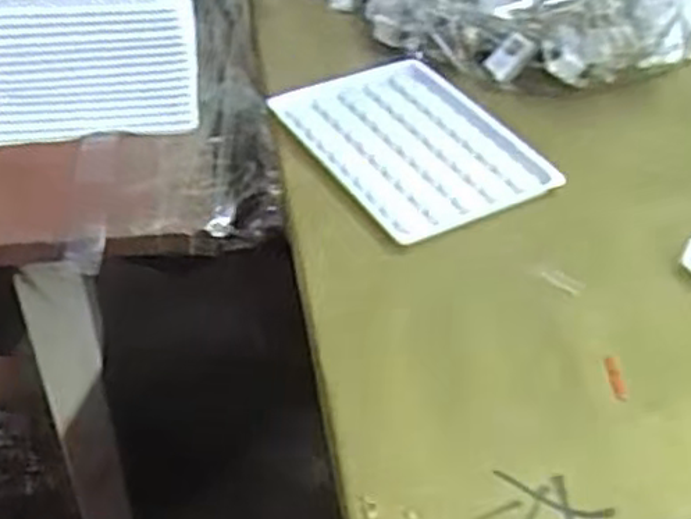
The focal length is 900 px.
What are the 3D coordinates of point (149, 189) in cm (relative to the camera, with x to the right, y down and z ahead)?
(-10.5, -3.7, 48.9)

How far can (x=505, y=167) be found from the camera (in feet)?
1.418

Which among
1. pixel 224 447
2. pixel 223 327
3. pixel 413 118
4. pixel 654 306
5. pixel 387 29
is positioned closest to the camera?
pixel 654 306

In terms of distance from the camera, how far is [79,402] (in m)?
0.630

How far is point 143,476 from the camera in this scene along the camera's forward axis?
934mm

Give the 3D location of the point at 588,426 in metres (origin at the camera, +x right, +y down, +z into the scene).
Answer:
(0.088, 0.060, 0.324)

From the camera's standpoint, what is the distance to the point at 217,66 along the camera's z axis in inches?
22.53

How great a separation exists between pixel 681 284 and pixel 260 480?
0.637 m

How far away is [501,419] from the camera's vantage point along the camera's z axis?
0.328 m

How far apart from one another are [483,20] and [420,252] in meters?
0.140

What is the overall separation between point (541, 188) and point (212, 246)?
0.172 meters

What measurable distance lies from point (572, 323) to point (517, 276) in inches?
1.24

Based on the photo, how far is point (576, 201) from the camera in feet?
1.375

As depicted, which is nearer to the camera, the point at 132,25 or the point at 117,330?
the point at 132,25

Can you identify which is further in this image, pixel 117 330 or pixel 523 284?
pixel 117 330

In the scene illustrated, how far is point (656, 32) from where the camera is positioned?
46.4 cm

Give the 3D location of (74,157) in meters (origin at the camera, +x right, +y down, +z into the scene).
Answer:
(-0.153, -0.057, 0.514)

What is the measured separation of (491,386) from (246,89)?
26.4 centimetres

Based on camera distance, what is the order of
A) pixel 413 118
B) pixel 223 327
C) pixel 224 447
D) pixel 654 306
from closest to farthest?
pixel 654 306 → pixel 413 118 → pixel 224 447 → pixel 223 327

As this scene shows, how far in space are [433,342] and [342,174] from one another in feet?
0.334

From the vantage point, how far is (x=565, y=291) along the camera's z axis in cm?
37.5

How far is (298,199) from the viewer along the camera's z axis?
16.27 inches

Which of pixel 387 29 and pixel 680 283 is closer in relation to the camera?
pixel 680 283
